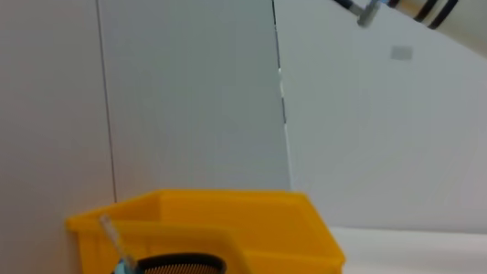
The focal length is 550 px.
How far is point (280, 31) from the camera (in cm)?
91.7
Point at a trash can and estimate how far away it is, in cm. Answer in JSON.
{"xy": [236, 221], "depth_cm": 57.1}
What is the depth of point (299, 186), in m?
0.904
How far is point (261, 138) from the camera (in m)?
0.850
